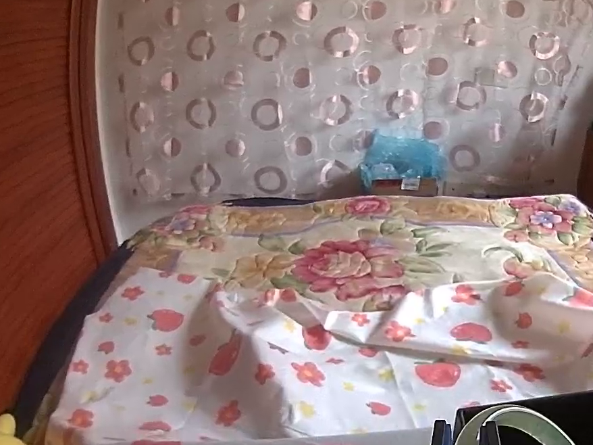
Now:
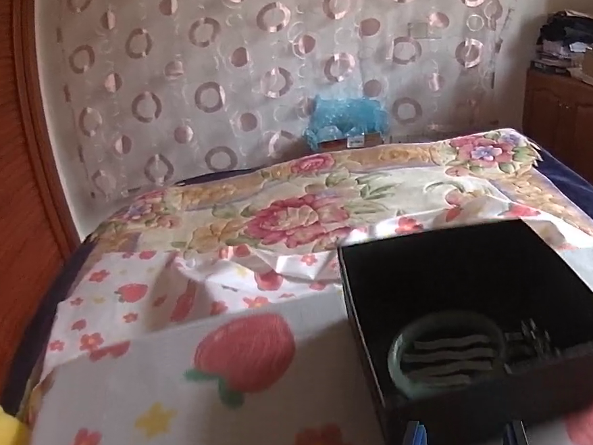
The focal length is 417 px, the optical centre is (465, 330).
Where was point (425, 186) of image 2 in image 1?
[484, 249]
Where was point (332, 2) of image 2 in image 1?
[402, 35]
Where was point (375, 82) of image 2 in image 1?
[436, 124]
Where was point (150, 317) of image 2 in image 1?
[186, 356]
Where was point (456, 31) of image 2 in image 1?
[523, 82]
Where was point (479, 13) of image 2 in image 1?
[547, 67]
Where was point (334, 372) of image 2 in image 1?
out of view
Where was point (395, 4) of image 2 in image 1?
[465, 46]
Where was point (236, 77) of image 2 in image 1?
[295, 98]
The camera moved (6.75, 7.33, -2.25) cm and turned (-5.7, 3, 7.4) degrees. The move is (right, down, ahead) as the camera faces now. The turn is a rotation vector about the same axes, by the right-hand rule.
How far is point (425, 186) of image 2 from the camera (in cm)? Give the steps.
In image 1: (484, 249)
Lens distortion: too large to triangulate
Depth: about 110.8 cm
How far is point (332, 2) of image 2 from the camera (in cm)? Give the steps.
In image 1: (402, 35)
Lens distortion: too large to triangulate
Depth: about 136.2 cm
